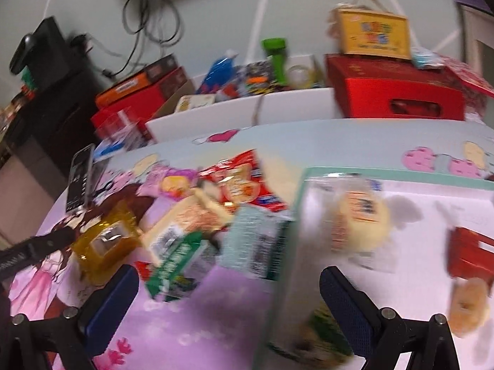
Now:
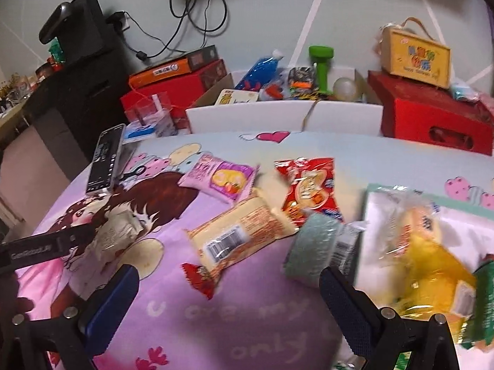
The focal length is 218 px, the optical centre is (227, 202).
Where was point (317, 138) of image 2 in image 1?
[265, 131]
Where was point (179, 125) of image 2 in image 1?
[148, 136]
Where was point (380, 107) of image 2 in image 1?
[329, 89]
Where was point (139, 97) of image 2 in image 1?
[106, 116]
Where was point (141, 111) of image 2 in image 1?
[109, 129]
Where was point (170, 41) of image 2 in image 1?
[130, 57]
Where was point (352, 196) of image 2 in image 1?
[293, 184]
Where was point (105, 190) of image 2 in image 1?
[81, 208]
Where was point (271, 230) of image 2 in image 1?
[205, 223]
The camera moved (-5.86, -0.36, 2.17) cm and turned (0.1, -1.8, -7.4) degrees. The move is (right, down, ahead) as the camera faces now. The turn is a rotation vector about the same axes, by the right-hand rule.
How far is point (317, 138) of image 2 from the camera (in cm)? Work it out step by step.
Same point in image 1: (265, 131)
Lens distortion: too large to triangulate
Estimated depth ≈ 32.7 cm
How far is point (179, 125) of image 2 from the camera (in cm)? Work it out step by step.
Same point in image 1: (148, 136)
Lens distortion: too large to triangulate
Estimated depth ≈ 63.0 cm
